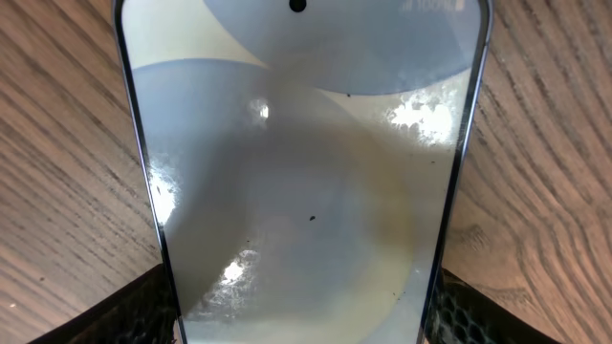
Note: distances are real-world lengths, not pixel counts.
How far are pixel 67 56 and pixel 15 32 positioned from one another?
12 mm

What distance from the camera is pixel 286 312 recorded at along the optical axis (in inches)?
3.47

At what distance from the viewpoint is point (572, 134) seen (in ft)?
0.257

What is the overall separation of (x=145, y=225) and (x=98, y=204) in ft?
0.049

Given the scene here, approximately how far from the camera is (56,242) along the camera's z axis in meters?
0.100

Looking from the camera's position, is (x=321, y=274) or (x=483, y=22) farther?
(x=321, y=274)

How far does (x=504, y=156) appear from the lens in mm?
82

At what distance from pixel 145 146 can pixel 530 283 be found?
119 mm

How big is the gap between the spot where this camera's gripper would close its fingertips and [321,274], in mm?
15

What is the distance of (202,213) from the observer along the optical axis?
0.078m

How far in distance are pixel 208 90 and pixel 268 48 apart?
0.052 ft

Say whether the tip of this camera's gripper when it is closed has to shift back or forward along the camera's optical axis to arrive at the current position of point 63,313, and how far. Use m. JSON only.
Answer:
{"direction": "forward", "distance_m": 0.018}

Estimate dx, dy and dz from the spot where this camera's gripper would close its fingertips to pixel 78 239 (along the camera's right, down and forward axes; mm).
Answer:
(-73, -12, 4)

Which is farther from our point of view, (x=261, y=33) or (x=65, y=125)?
(x=65, y=125)

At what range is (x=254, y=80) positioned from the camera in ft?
0.216

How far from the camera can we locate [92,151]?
8.6cm

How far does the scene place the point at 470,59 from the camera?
0.063 m

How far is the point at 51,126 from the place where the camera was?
0.276 feet

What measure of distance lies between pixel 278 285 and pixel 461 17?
0.248 feet

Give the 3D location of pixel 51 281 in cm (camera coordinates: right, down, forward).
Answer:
(-8.9, 3.8, 10.7)

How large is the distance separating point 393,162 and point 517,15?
4.3cm

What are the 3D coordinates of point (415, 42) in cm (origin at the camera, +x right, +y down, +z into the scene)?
(2.2, -2.6, 6.2)

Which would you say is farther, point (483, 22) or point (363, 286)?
point (363, 286)

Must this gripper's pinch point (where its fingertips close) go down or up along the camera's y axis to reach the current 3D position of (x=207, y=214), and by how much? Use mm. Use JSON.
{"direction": "up", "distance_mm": 23}

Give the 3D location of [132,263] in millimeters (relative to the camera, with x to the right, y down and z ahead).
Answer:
(-58, 30, 102)
